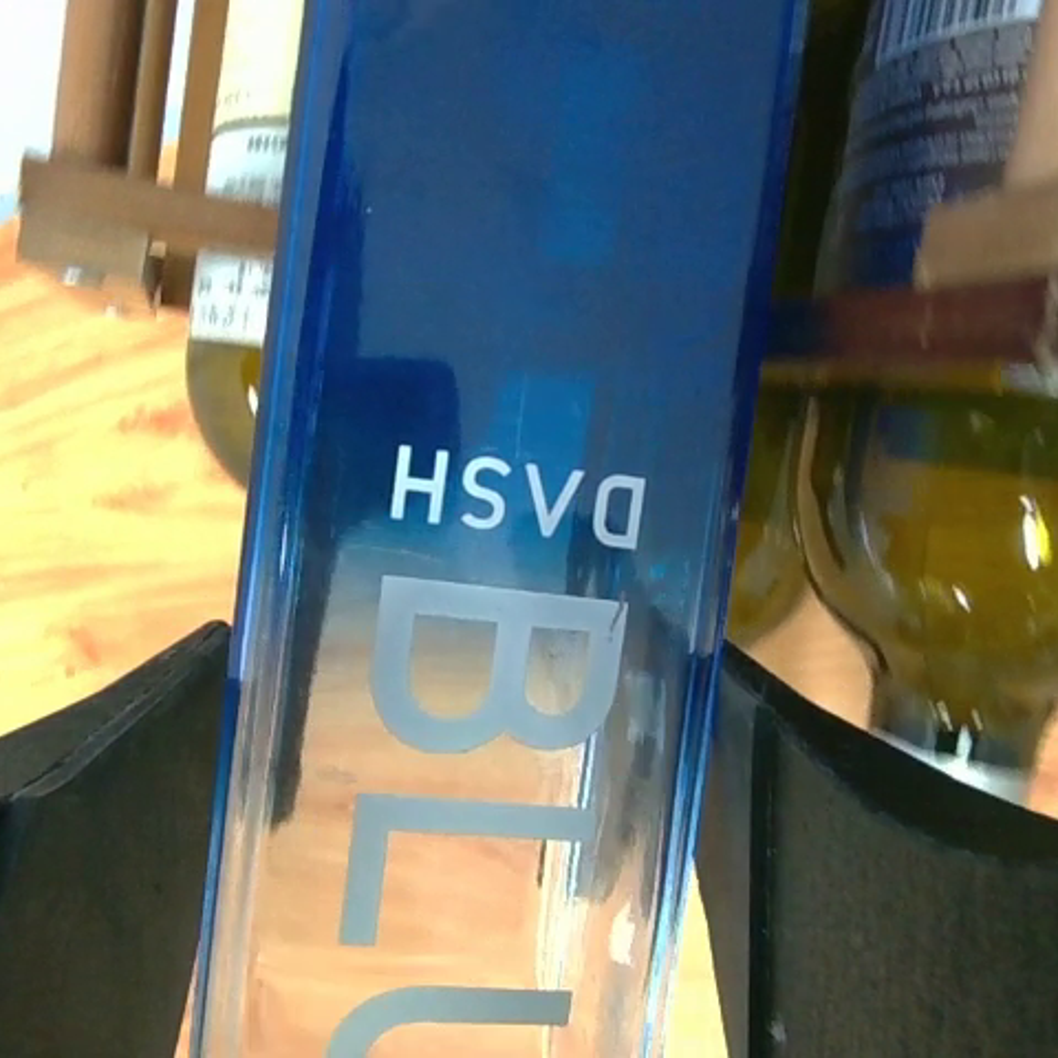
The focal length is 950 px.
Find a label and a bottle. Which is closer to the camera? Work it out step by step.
Label: pixel (944, 56), depth ≈ 14.6 cm
Bottle: pixel (516, 336), depth ≈ 11.1 cm
Compare the depths: 11.1 < 14.6
Closer to the camera: bottle
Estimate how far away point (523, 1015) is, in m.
0.119
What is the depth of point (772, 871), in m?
0.091
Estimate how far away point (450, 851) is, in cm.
11.5
